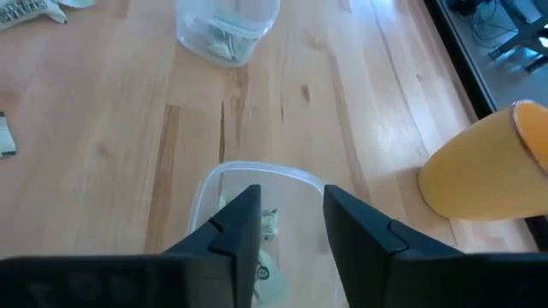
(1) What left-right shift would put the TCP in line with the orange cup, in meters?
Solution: right 0.153 meters
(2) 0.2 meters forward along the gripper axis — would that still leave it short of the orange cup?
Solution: no
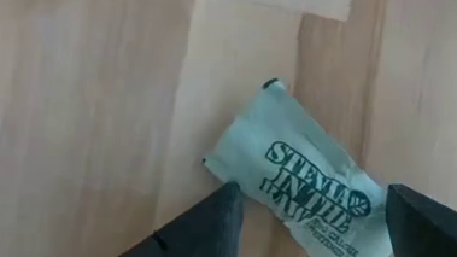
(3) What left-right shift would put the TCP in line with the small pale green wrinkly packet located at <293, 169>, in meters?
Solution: left 0.008 meters
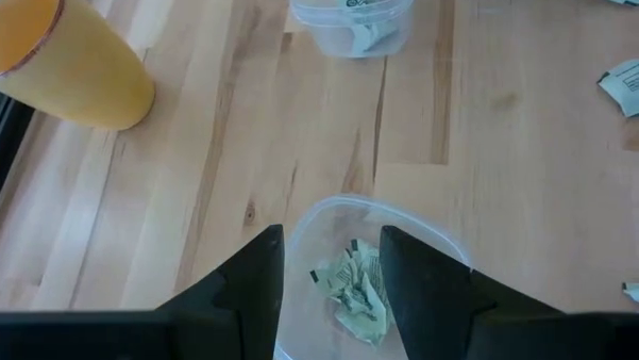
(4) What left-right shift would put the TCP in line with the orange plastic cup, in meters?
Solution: left 0.169 meters
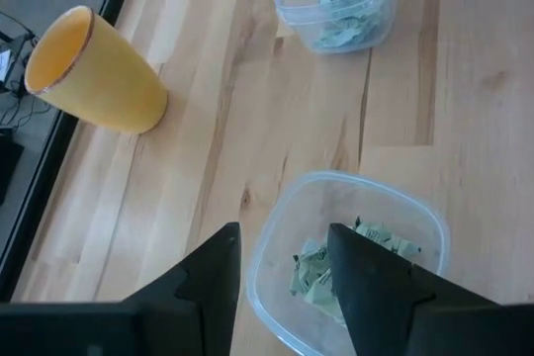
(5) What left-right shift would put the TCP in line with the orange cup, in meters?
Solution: left 0.142 meters
